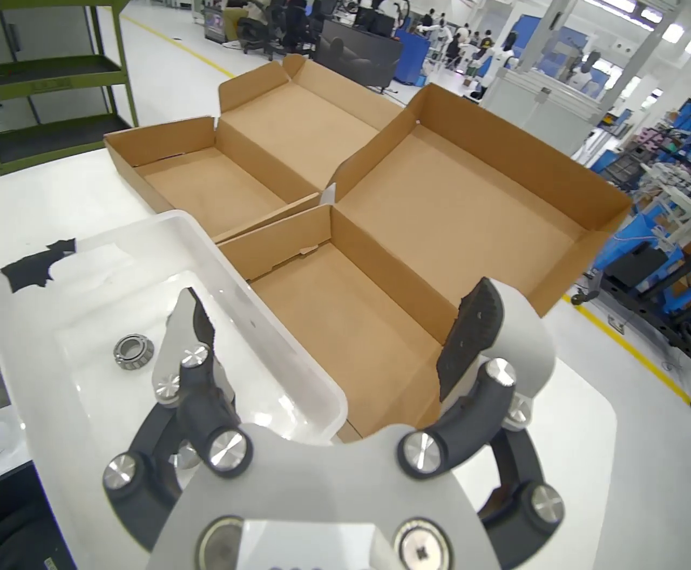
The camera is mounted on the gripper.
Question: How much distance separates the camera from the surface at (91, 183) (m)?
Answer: It's roughly 0.43 metres from the lens.

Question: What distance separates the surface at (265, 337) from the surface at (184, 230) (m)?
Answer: I'd say 0.17 metres.

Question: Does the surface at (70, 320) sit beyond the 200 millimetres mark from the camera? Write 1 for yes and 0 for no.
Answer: 1

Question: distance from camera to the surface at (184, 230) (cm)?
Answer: Somewhere near 31 centimetres.

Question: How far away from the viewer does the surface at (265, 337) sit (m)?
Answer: I'd estimate 0.28 metres.

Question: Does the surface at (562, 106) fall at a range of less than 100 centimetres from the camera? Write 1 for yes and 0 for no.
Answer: 0

